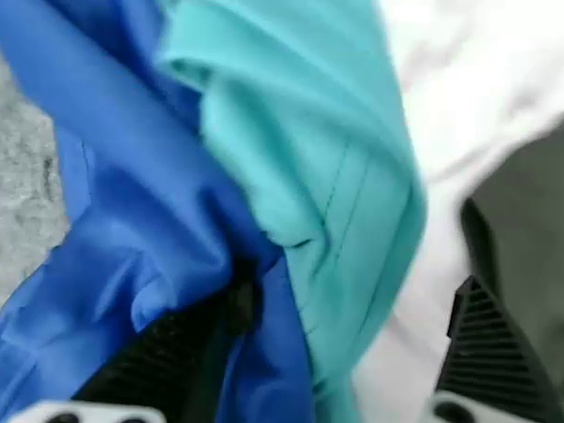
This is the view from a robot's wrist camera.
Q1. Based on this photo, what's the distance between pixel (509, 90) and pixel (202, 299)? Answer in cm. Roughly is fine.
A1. 16cm.

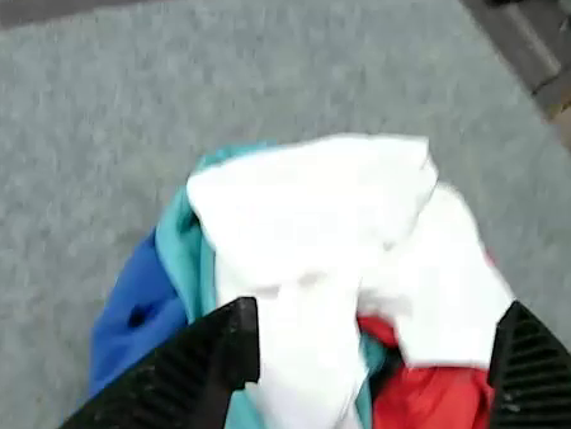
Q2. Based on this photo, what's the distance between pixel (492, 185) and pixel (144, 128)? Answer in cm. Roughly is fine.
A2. 26cm.

